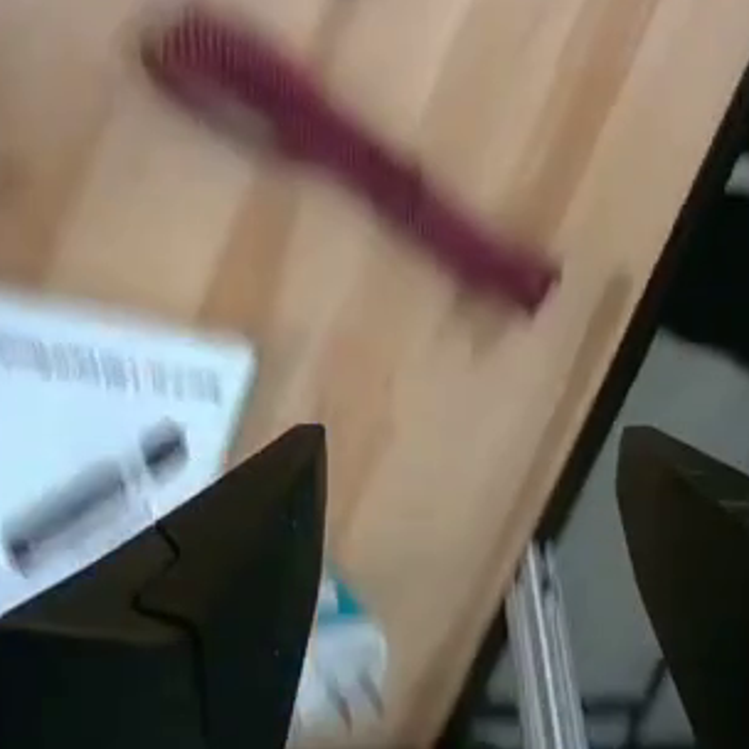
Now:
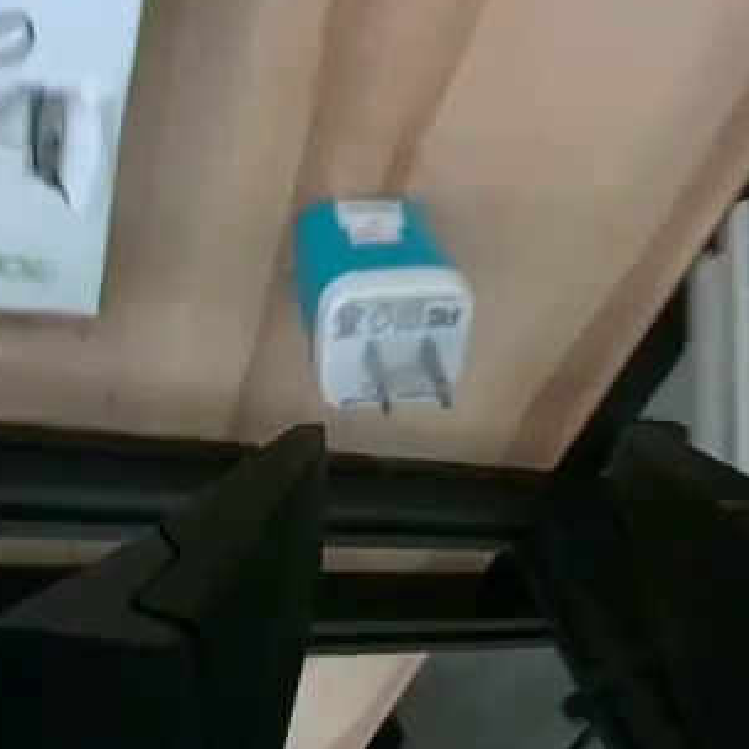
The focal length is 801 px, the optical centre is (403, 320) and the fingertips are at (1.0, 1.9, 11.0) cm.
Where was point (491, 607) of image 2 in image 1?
out of view
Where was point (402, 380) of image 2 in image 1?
[354, 702]
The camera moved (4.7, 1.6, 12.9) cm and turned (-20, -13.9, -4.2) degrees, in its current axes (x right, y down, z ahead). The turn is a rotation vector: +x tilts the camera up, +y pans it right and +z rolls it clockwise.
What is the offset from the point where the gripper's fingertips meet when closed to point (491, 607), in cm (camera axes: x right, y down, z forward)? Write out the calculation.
Same point in image 1: out of view, so can't triangulate
Estimated depth ≈ 28.0 cm
Right of the camera = (x − centre x) × depth / focal length = (491 − 403) × 28.0 / 801 = 3.1 cm
Down from the camera = (y − centre y) × depth / focal length = (607 − 320) × 28.0 / 801 = 10.0 cm
From the fingertips = (right, down, depth) − fingertips = (3.1, 10.0, 28.0) − (1.0, 1.9, 11.0) = (2.1, 8.1, 17.0) cm
Is that point where the fingertips would close? no
